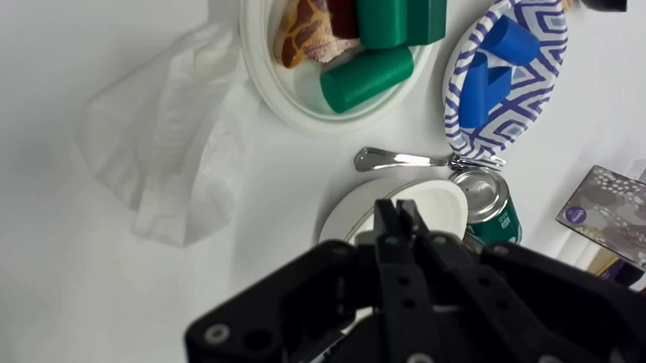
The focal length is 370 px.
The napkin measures 10.2 cm across.
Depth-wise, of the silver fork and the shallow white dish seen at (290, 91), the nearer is the shallow white dish.
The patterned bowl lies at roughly 37.0 cm from the camera.
